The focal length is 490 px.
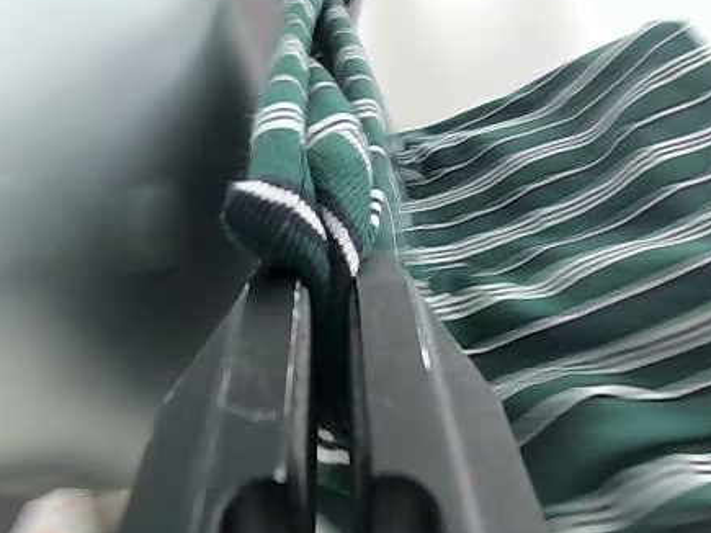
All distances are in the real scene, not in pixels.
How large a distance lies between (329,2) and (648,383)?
0.189 m

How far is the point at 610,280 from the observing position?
0.222 m

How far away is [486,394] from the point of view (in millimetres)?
65

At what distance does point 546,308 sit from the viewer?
0.221 metres

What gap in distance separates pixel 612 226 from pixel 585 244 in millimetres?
17

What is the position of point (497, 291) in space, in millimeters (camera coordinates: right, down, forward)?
(64, 11, 233)

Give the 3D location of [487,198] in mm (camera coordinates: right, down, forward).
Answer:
(74, -38, 284)

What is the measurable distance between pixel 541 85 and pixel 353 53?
8.11 inches

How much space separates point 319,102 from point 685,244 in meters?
0.189

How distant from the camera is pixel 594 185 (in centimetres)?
26.5

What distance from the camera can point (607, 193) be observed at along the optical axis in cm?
25.8

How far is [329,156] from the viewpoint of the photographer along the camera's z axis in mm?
85

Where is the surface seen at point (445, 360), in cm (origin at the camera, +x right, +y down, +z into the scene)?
(1.2, 1.2, 6.6)

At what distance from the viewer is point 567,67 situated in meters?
0.302

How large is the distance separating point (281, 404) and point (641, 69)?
29.9 centimetres

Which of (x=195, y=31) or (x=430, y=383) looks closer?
(x=430, y=383)

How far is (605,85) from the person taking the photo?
0.948ft

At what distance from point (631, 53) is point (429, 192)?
0.132 m

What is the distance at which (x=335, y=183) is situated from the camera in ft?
0.267

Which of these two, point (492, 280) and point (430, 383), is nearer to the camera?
point (430, 383)

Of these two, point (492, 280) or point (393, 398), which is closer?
point (393, 398)
